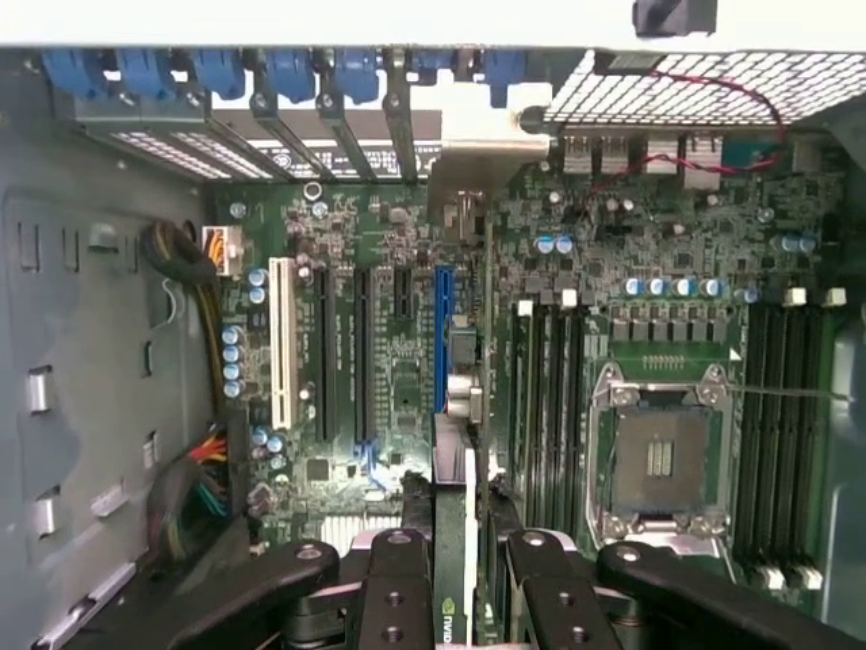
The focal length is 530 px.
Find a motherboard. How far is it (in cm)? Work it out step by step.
Location: (624, 335)
Opposite edges: (225, 378), (827, 378)
Size in the image = 827 - 225 = 602 px
Real size ≈ 31.4 cm
Depth = focal length * real size / size in the image = 530 * 31.4 / 602 = 27.6 cm
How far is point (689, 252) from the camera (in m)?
0.273
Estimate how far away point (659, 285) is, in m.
0.266
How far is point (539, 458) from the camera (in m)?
0.281
